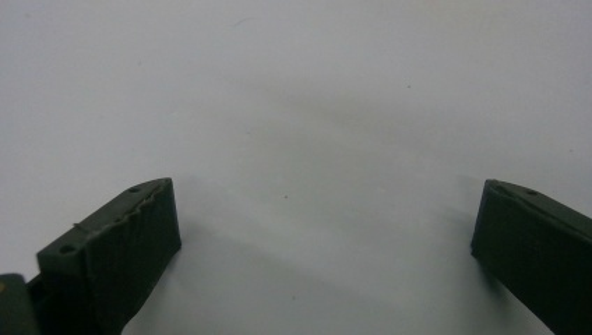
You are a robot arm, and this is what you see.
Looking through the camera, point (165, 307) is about 3.2 inches away.
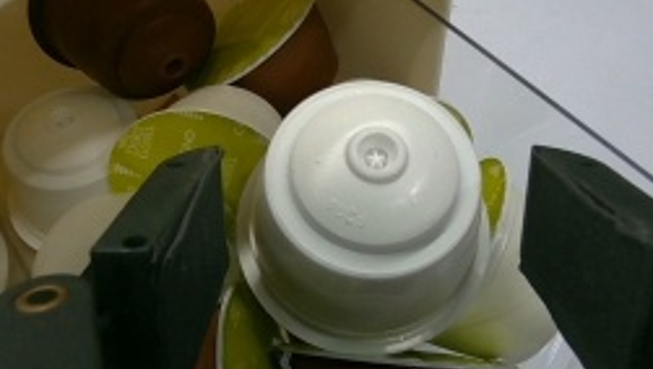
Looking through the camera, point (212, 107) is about 5.6 inches away.
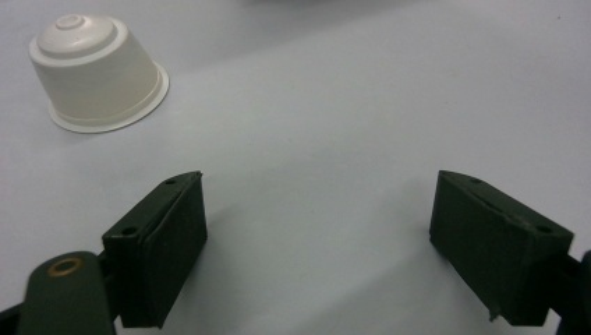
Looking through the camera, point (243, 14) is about 7.4 inches away.
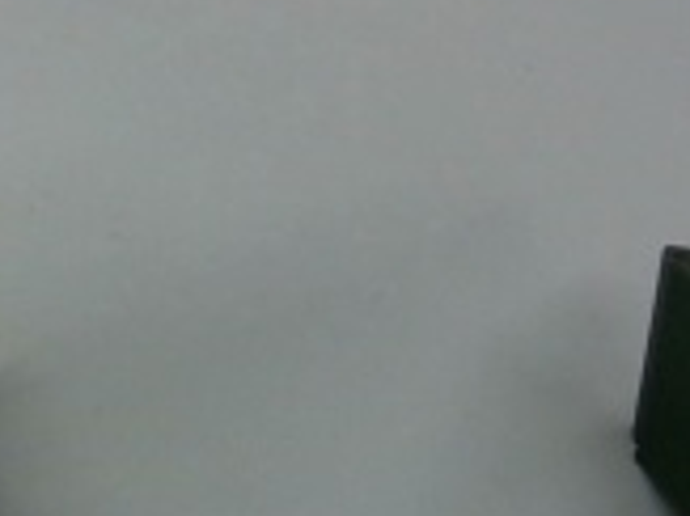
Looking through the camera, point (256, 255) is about 4.7 inches away.
